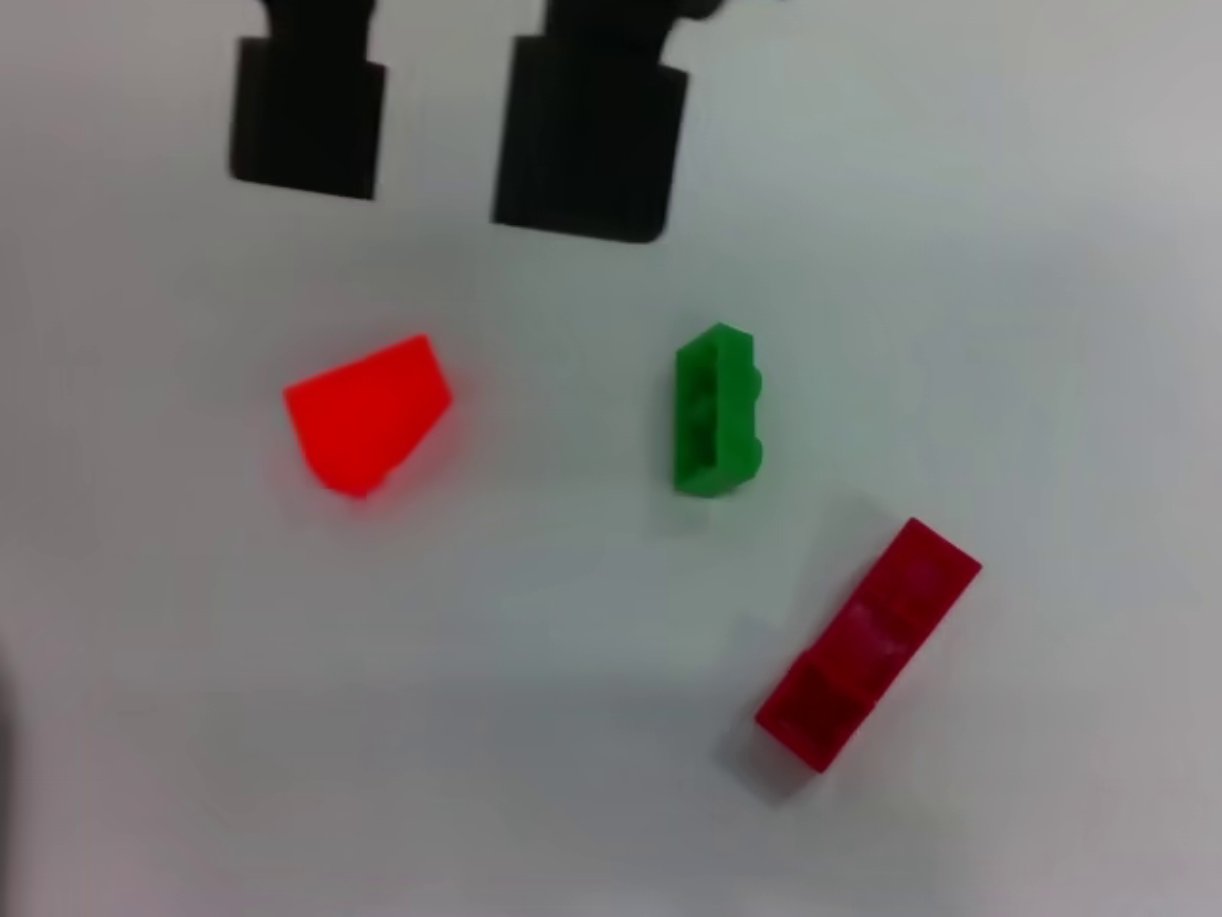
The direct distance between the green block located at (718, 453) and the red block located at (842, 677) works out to 1.8in.
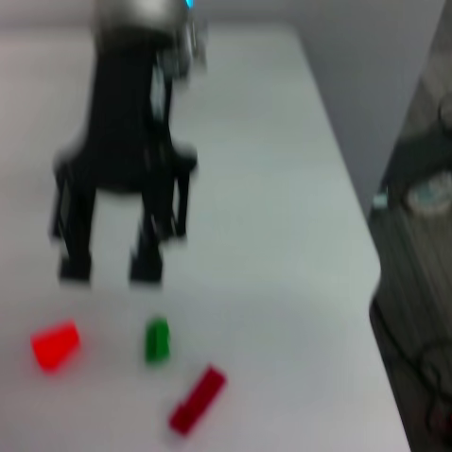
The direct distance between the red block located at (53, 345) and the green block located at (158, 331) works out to 2.8in.
